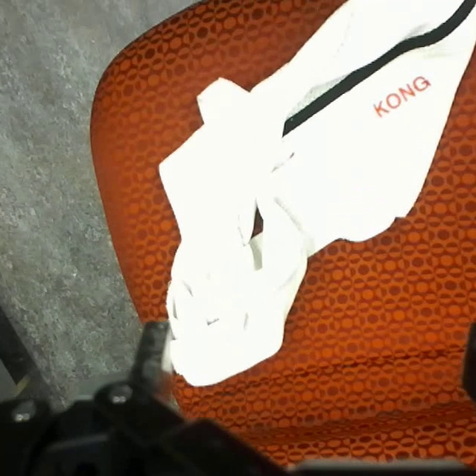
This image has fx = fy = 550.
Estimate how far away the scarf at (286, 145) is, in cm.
57.5
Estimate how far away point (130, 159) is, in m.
0.596
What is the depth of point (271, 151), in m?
0.557
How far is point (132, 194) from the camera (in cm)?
60.5
